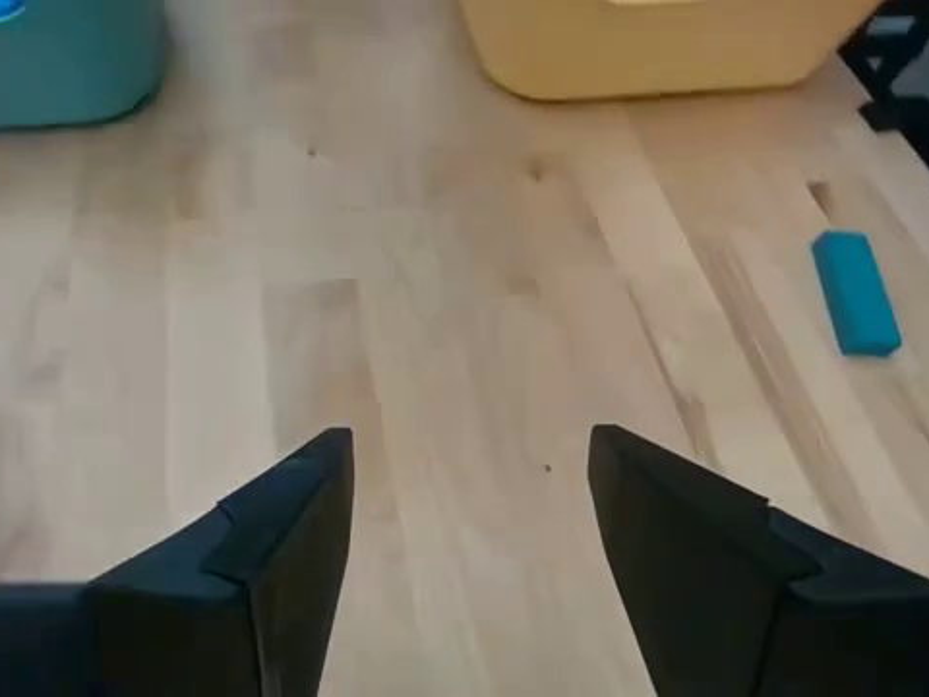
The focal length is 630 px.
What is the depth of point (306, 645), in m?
0.076
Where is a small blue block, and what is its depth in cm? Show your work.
Position in the image: (858, 301)
Edges: (827, 301), (883, 285)
Size in pixels = √((883 − 827)² + (301 − 285)²) = 58 px
Real size ≈ 2.9 cm
Depth = focal length × real size / size in pixels = 630 × 2.9 / 58 = 31.5 cm
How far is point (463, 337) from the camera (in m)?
0.309
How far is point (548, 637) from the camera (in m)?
0.244
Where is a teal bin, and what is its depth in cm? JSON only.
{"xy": [6, 64], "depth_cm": 31.0}
